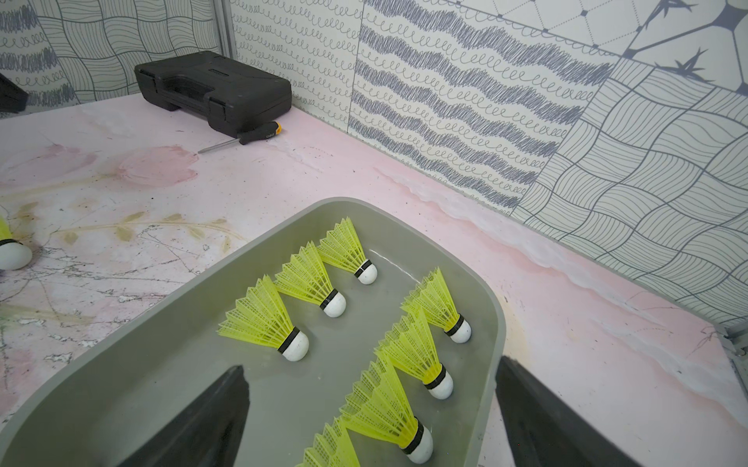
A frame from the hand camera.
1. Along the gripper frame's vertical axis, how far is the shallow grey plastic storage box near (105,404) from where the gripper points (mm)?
115 millimeters down in the wrist view.
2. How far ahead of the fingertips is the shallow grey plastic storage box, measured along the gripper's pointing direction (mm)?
Approximately 59 millimeters.
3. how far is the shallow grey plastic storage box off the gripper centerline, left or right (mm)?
From here, 205 millimeters left.
